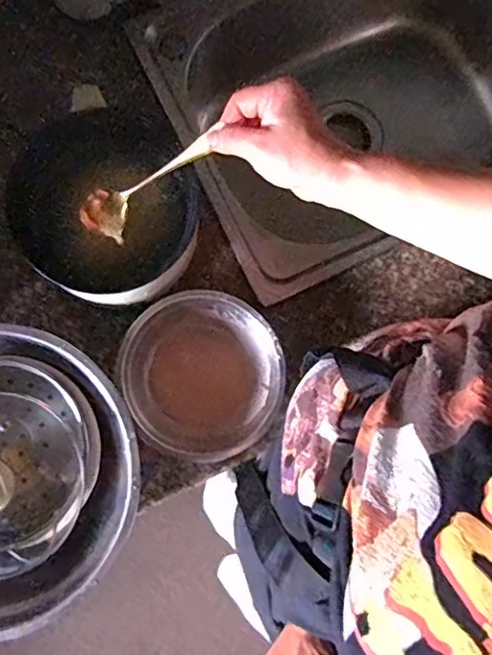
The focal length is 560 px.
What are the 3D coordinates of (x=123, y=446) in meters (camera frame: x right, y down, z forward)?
(-0.117, 0.111, 0.530)

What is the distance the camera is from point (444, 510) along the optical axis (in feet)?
0.820

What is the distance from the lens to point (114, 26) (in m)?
0.601

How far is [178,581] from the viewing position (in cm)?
124.4

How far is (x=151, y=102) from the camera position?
62.5cm

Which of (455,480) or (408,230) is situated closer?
(455,480)

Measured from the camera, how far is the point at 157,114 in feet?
2.057

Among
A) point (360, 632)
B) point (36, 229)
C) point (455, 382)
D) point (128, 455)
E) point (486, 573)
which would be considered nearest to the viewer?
point (486, 573)

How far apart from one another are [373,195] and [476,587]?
26.6cm

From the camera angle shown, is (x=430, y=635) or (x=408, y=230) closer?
(x=430, y=635)

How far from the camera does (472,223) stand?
0.396 m

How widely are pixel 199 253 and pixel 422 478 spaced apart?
0.404 metres

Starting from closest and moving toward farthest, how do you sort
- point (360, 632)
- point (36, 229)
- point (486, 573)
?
point (486, 573)
point (360, 632)
point (36, 229)

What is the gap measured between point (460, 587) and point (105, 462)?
41.9 centimetres

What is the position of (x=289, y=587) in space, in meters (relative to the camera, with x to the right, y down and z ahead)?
(0.028, 0.173, 0.392)

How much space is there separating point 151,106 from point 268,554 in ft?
1.590

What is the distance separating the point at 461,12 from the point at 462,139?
18.4 cm

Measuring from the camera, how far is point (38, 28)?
23.08 inches

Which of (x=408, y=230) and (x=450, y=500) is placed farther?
(x=408, y=230)

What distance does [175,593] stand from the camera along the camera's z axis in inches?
48.84

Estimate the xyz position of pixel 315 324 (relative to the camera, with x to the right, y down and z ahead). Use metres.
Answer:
(0.075, -0.005, 0.632)

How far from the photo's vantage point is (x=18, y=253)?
59.8 centimetres

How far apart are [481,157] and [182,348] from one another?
22.96 inches
